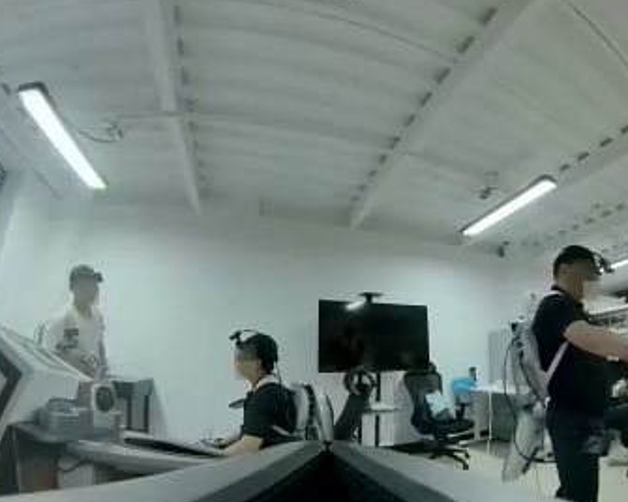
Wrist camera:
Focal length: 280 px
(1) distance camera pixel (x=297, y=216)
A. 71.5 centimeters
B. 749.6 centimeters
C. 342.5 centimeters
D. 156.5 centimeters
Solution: C
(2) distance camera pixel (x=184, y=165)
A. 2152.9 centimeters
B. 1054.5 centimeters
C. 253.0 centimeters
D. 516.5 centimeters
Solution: C
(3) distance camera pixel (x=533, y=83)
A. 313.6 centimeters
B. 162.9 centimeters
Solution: B
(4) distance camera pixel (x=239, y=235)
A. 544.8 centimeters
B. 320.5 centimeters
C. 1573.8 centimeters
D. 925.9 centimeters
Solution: B
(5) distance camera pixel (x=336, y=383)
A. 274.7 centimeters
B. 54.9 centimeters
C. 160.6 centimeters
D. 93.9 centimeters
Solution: A
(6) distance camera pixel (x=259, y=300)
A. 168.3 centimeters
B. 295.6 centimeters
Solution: B
